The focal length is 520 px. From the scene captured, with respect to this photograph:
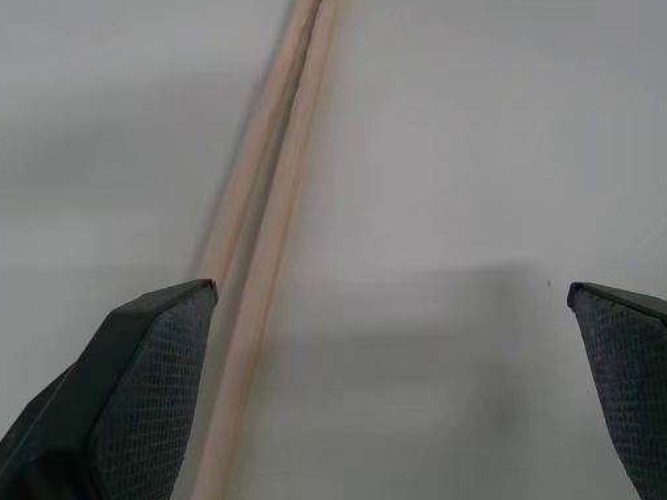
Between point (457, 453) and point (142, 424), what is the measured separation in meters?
0.06

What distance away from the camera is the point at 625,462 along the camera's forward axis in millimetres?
82

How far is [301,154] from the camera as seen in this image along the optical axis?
12.5cm

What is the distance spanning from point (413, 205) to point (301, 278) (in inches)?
1.19

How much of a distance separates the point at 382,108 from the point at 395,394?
6.6 cm

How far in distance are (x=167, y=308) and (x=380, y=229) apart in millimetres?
55

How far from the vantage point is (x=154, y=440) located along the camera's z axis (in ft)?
0.23

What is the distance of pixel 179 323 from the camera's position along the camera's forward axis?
3.23 inches

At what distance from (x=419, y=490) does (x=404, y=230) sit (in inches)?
2.14

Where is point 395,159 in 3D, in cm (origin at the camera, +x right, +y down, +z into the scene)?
(1.4, -2.1, 12.2)

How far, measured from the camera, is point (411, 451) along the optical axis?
0.344 feet

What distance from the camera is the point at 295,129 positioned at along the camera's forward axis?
4.98 inches

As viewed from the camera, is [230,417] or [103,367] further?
[230,417]

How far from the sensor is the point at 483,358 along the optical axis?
10.8 centimetres

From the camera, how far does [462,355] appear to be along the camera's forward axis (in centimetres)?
10.8

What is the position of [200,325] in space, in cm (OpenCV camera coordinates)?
(-2.4, 1.3, 9.3)

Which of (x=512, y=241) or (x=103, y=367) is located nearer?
(x=103, y=367)

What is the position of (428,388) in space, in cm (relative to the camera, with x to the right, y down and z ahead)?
(2.0, 2.9, 10.8)

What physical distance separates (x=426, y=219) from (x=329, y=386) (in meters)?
0.04

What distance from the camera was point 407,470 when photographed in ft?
0.34
